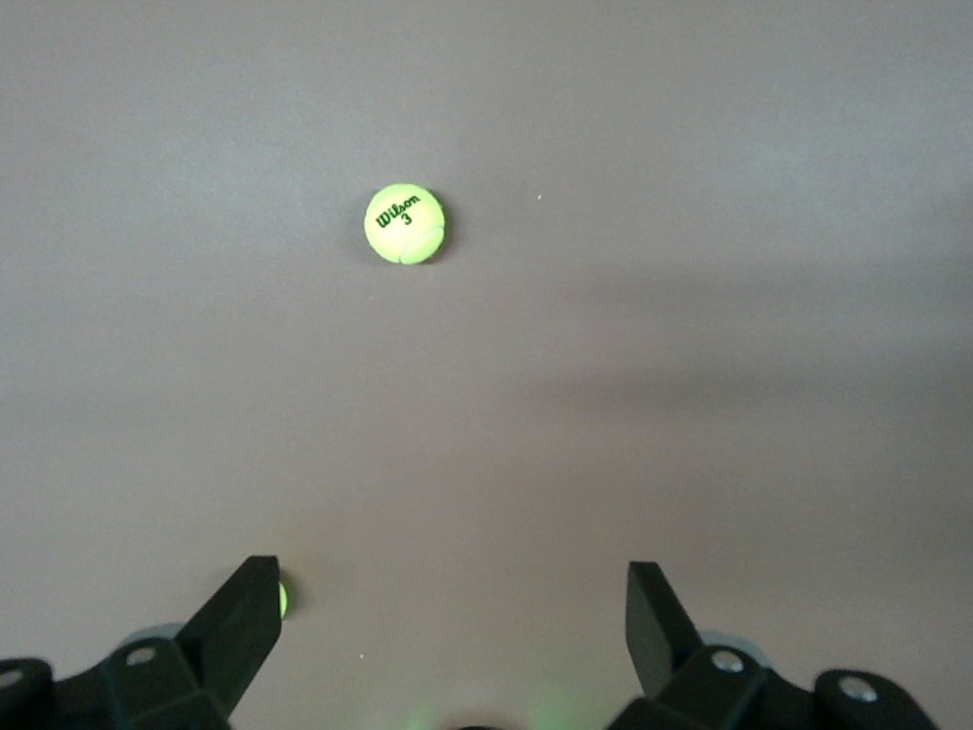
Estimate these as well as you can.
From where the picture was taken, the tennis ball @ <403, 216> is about 0.485 m away.
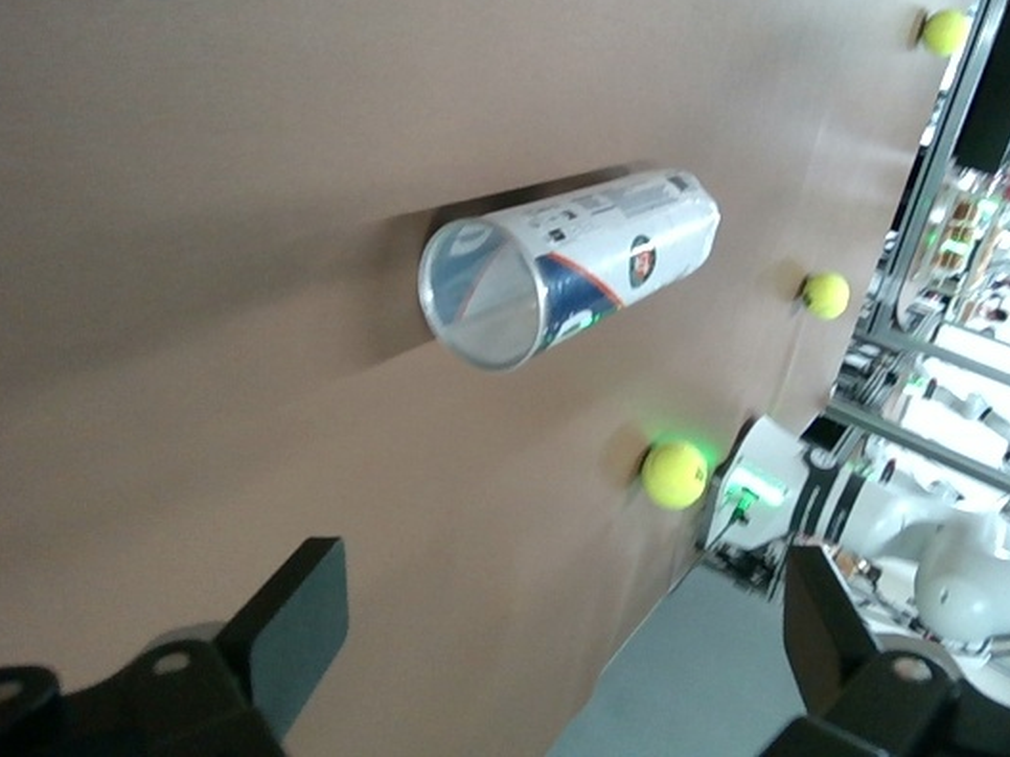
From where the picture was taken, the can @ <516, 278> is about 0.349 m away.
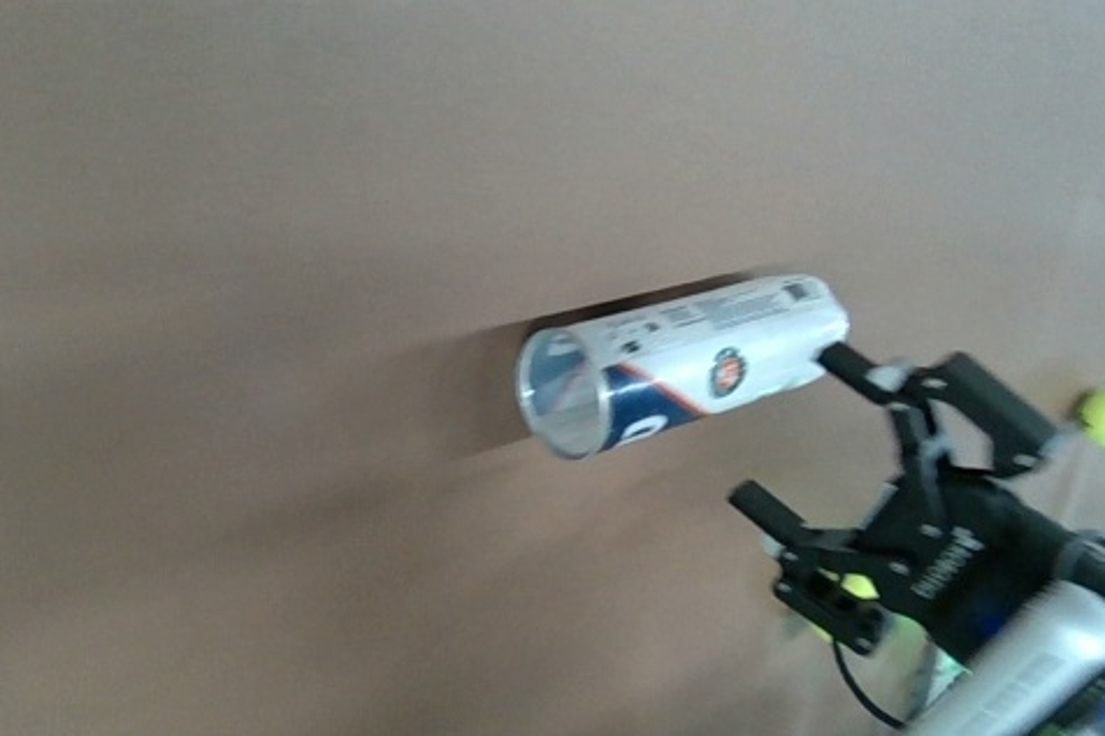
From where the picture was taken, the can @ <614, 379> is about 0.477 m away.
